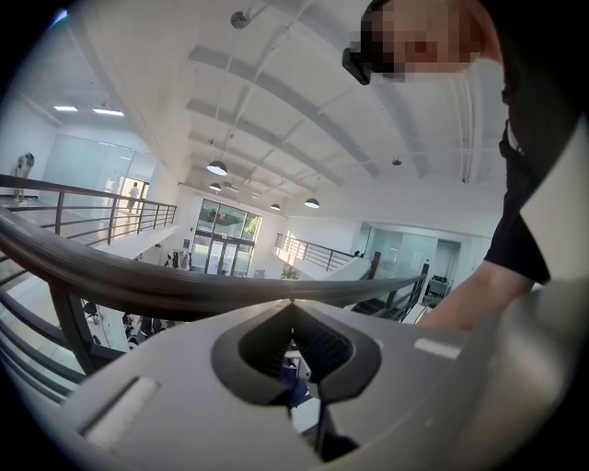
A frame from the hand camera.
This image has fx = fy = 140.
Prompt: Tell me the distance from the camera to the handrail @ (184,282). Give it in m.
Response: 0.16 m.

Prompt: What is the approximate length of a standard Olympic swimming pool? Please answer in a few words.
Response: Fifty metres

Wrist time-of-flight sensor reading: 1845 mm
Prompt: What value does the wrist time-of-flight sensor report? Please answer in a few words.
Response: 1845 mm

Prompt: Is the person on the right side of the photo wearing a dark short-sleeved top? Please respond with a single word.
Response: Yes

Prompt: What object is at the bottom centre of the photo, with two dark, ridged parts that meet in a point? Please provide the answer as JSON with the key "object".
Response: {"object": "gripper"}

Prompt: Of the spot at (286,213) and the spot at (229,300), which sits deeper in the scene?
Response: The spot at (286,213).

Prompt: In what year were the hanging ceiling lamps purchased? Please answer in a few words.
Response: The photo cannot show that.

